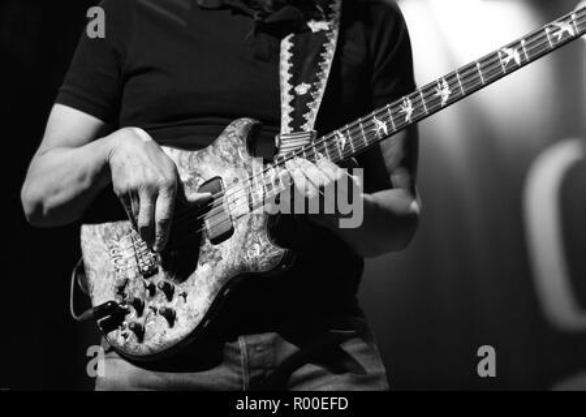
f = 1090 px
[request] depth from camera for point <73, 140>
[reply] 1.68 meters.
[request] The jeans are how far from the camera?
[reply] 1.53 meters.
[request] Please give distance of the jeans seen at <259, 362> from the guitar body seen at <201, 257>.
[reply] 0.19 meters.
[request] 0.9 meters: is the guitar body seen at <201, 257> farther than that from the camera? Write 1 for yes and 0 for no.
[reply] 1
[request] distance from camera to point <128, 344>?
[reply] 1.59 meters.
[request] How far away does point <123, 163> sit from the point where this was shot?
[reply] 1.58 meters.
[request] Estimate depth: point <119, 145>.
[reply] 1.59 meters.
